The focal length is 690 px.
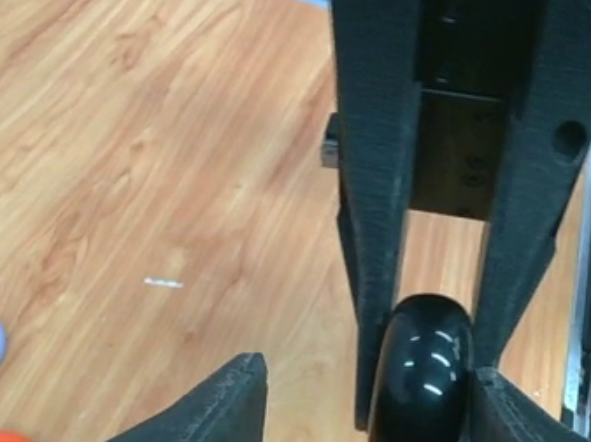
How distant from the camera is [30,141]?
0.564m

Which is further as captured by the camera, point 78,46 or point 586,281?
point 78,46

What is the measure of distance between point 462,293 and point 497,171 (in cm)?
33.1

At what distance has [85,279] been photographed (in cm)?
48.6

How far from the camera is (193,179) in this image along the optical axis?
0.557 metres

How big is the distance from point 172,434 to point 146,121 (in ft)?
1.703

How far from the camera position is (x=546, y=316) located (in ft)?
1.665

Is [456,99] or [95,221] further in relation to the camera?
[95,221]

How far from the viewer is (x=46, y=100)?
59.5 cm

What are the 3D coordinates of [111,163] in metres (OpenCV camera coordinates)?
(-0.142, -0.043, 0.558)

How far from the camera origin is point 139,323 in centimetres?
46.8

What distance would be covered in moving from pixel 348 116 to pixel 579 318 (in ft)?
1.366

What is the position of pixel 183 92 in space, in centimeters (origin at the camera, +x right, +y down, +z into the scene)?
(-9.6, -11.1, 62.3)

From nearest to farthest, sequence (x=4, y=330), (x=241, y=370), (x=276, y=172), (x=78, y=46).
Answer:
(x=241, y=370)
(x=4, y=330)
(x=276, y=172)
(x=78, y=46)

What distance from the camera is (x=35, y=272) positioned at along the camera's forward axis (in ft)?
1.592

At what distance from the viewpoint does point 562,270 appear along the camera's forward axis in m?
0.539

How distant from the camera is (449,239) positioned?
0.546 metres

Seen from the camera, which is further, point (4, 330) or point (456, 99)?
point (4, 330)

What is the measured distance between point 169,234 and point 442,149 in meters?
0.352

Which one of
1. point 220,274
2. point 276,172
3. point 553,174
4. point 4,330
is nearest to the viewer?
point 553,174

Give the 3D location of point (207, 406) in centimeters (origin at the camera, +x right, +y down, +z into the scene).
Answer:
(-1.4, 3.0, 10.9)

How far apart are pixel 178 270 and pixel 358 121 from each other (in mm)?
355

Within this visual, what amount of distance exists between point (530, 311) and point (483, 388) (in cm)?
41.7
